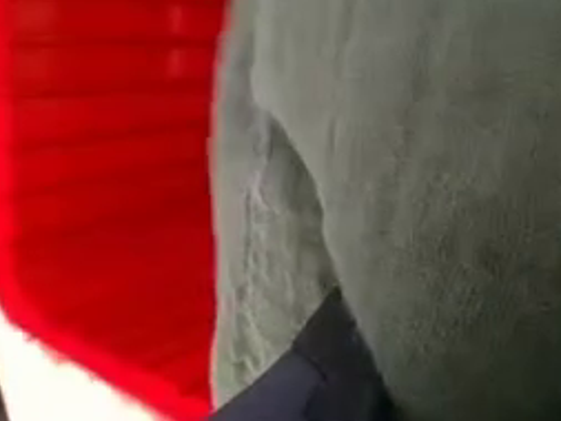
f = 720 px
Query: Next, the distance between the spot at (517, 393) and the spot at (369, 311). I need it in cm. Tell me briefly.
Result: Somewhere around 1.9 cm.
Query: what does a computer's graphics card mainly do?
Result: renders images for the display
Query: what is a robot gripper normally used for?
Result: grabbing and holding things
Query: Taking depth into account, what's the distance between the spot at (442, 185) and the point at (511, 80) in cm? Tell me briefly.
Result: About 1.5 cm, straight-line.
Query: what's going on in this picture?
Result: a blurry close-up of greyish-green cloth beside a bright red ridged plastic-looking object, with a dark gripper tip at the bottom touching the cloth.
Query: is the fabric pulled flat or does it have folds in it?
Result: it has folds in it, with one layer lying over another.
